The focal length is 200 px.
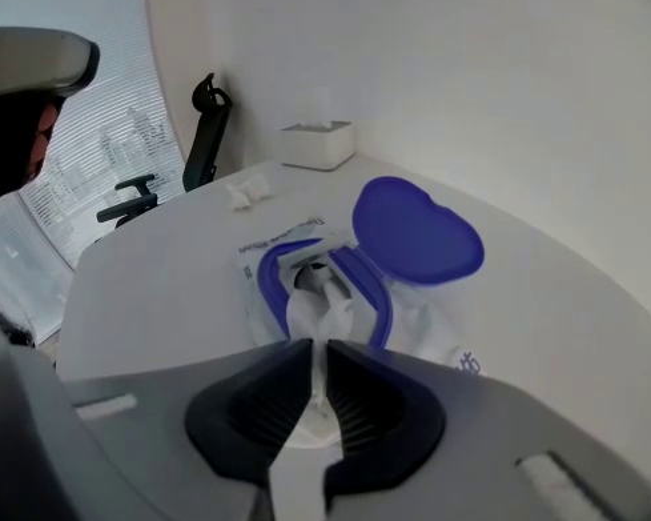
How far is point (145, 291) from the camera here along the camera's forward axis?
0.168m

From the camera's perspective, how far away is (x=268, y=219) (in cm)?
24.9

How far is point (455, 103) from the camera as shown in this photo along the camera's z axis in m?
0.208

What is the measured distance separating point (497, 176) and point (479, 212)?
6.2cm

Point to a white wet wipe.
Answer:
[320,308]

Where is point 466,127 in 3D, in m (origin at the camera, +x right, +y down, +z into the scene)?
(0.206, -0.187, 0.219)

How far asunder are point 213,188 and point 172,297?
239 mm

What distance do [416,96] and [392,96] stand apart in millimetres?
46

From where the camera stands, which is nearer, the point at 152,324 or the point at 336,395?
the point at 336,395

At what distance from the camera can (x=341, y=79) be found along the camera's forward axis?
315 millimetres

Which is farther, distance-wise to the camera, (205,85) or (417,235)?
(205,85)

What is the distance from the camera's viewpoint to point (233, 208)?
0.867ft

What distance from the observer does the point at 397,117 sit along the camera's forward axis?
29.2cm

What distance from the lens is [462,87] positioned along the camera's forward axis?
0.187 metres

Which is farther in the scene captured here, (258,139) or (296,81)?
(258,139)

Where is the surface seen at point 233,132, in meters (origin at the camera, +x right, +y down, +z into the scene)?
(-0.460, -0.634, 0.833)

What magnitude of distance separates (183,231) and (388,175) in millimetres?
338

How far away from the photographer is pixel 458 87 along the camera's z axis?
0.190 meters
